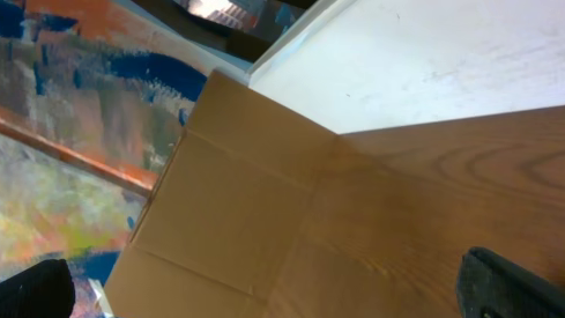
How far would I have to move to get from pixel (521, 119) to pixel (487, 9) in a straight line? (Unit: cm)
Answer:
27.4
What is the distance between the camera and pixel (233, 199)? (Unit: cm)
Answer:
120.5
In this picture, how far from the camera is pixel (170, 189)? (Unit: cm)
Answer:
114.5
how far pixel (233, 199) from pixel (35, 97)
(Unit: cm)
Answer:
66.9
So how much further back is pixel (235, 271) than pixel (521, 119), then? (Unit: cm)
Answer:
54.8
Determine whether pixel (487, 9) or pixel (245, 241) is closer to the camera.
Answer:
pixel (487, 9)
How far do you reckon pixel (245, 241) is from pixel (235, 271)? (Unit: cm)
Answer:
10.1
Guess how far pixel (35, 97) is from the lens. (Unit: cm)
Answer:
103.1
